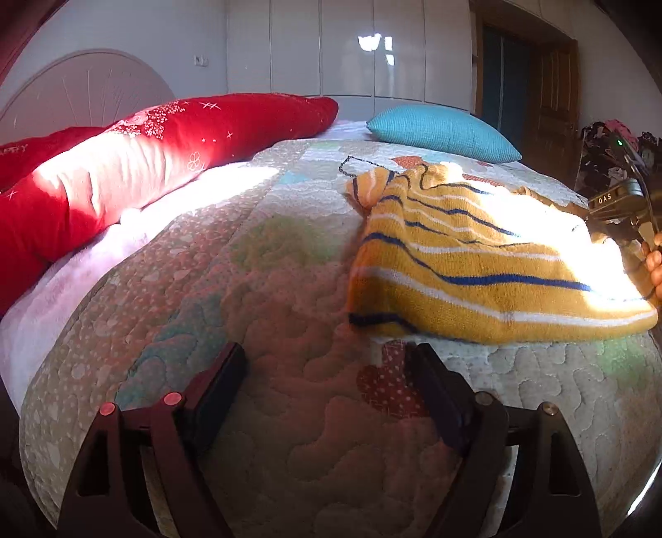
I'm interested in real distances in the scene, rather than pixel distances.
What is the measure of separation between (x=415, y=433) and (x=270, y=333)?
0.268ft

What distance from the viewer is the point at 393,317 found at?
0.370 feet

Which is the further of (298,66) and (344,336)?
(298,66)

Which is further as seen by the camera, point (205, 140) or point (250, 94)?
point (250, 94)

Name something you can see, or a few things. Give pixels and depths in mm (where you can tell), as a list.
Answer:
- long red pillow [124, 165]: 239 mm
- turquoise cushion [443, 131]: 518 mm
- small mustard-yellow knit sweater [476, 256]
- wooden door [550, 108]
- quilted bedspread [289, 289]: 154 mm

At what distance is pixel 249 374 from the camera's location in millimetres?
101

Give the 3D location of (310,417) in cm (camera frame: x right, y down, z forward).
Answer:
(-0.7, 5.4, 8.6)

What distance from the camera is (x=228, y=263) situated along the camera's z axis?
17.7 centimetres

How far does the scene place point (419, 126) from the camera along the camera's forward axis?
1.725 feet

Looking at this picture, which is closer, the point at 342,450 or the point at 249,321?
the point at 342,450

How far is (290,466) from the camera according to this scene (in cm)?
6.9

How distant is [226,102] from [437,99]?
1.981m

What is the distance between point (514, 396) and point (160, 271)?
240 millimetres

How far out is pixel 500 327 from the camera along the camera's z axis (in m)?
0.100

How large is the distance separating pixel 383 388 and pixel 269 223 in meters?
0.183

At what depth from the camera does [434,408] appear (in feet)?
0.255

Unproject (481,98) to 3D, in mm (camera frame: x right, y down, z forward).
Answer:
(1694, -1983, 1918)

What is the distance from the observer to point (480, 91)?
1861 mm
